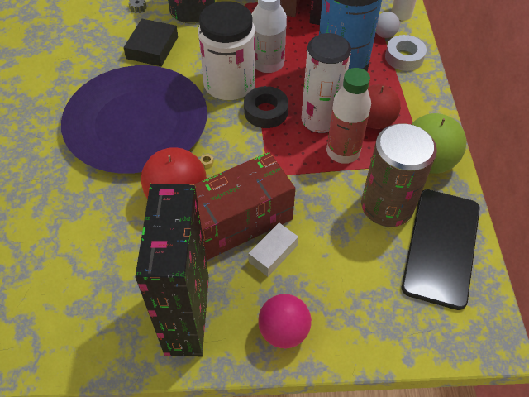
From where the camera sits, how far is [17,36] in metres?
0.920

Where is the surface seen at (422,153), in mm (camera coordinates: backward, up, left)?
(-637, 48, -170)

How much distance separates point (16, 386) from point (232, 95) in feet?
1.491

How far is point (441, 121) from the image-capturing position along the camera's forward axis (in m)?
0.731

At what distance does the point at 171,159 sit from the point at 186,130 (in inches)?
4.59

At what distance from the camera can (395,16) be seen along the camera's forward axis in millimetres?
897

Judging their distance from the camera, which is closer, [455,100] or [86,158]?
[86,158]

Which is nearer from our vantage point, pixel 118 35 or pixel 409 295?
pixel 409 295

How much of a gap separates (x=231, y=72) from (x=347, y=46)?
16.6cm

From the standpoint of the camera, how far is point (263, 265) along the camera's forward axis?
0.675 meters

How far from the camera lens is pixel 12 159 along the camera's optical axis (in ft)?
2.568

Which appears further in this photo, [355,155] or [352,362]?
[355,155]

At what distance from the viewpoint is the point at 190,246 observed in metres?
0.513

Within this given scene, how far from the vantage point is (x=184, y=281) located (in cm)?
48.7

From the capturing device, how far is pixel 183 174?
687 millimetres

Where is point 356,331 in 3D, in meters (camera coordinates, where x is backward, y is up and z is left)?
(-0.651, -0.146, -0.101)

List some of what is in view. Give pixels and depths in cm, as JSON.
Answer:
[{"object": "gear", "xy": [137, 6], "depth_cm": 94.6}, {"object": "box", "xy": [173, 269], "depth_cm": 48.5}]

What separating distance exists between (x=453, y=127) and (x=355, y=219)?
0.164 meters
